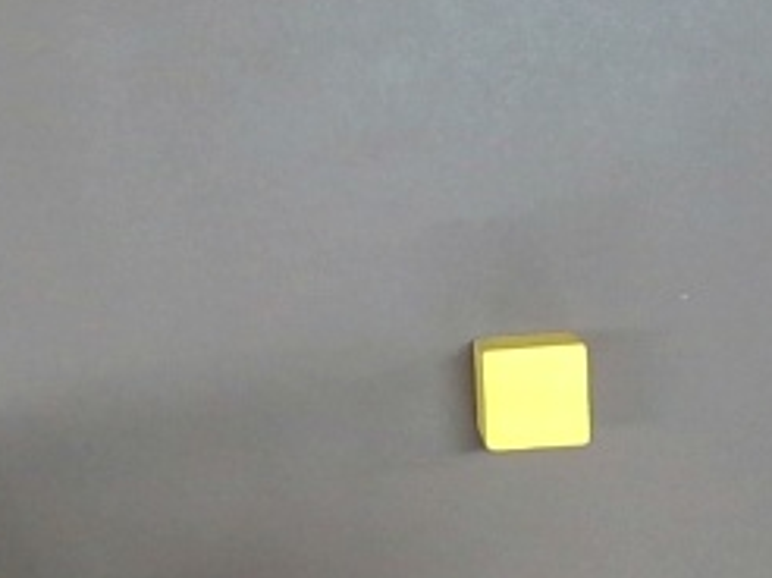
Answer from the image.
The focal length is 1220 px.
The real-world width of the block is close to 5.7 cm.
The block is at a depth of 58.0 cm.
